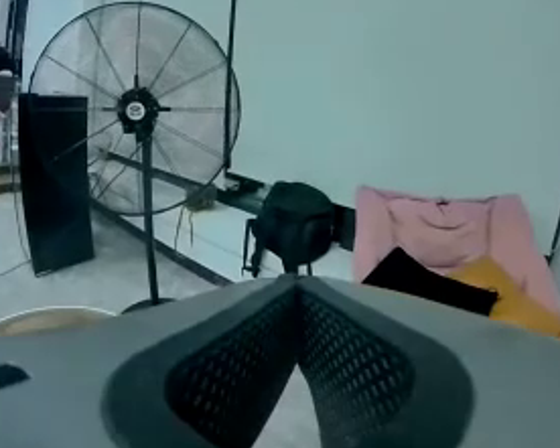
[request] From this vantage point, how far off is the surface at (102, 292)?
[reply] roughly 177.1 centimetres
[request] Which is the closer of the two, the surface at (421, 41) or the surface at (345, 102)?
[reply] the surface at (421, 41)
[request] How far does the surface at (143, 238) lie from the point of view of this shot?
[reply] roughly 237.4 centimetres
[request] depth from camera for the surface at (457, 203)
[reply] roughly 104.7 centimetres
